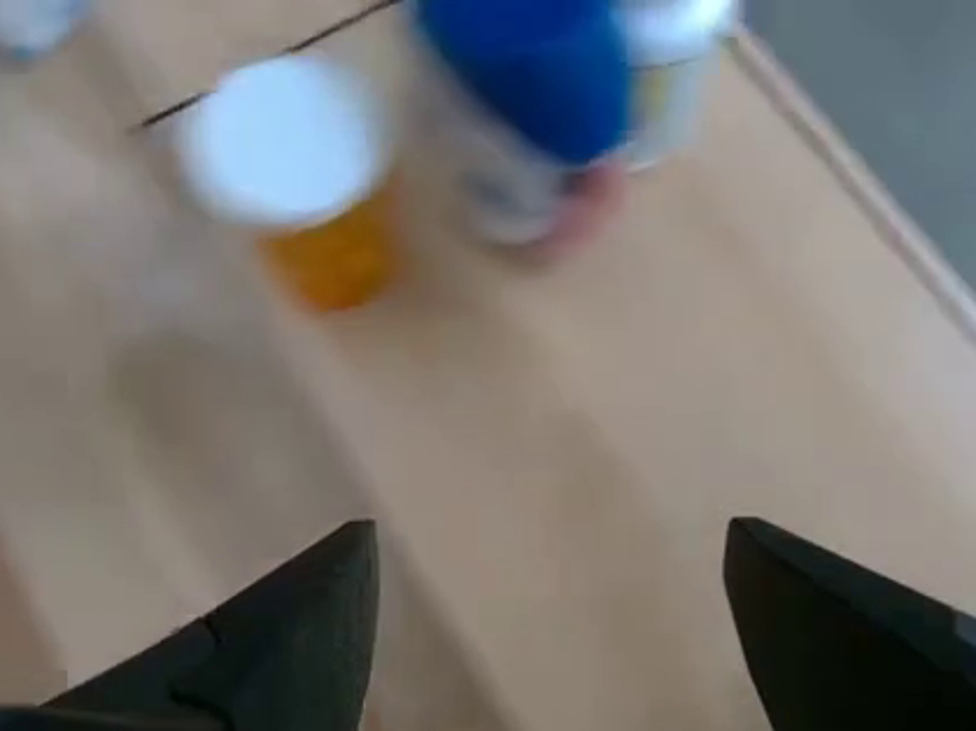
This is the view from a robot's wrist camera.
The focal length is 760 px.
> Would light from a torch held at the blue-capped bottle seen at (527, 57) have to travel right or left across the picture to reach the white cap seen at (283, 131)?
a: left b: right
a
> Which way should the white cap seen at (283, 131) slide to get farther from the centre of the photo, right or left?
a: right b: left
b
